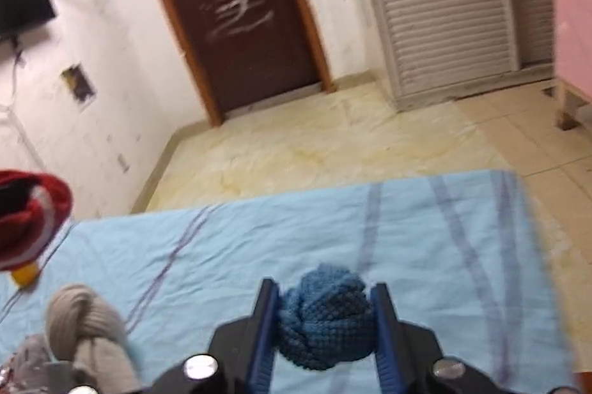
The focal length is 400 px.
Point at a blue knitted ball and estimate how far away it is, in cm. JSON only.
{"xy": [326, 325], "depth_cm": 10.7}
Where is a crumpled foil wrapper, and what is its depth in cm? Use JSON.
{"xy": [19, 378], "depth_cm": 17.6}
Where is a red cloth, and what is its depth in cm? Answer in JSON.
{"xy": [19, 225], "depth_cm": 12.6}
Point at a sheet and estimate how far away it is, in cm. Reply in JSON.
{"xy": [444, 247], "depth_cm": 24.0}
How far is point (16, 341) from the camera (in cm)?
27.2
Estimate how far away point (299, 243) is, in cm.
28.4
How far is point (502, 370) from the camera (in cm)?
16.5
